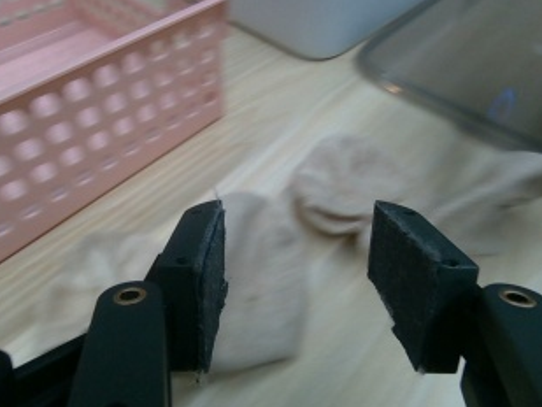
Question: Need the closer of point x=2, y=186 and point x=171, y=165 to the camera.
[a] point x=2, y=186
[b] point x=171, y=165
Answer: a

Question: Please determine how far apart point x=244, y=297 and point x=2, y=186 are.
[a] 4.7 inches
[b] 6.8 inches
[c] 3.3 inches
[d] 2.3 inches
Answer: a

Question: Which is the closer of the two, point x=530, y=134 or point x=123, y=32?
[a] point x=123, y=32
[b] point x=530, y=134
Answer: b

Question: Tell me: point x=423, y=281 or point x=244, y=297, which is nearer the camera?
[a] point x=423, y=281
[b] point x=244, y=297
Answer: a

Question: Depth to point x=541, y=264, please.
[a] 4.3 inches
[b] 7.9 inches
[c] 1.2 inches
[d] 2.3 inches
Answer: b

Question: how far is point x=171, y=165 from point x=423, y=281 in real life
[a] 7.4 inches
[b] 10.6 inches
[c] 5.2 inches
Answer: a

Question: Point x=541, y=264 and point x=123, y=32: distance?
[a] 3.9 inches
[b] 7.1 inches
[c] 22.8 inches
[d] 12.7 inches
Answer: d

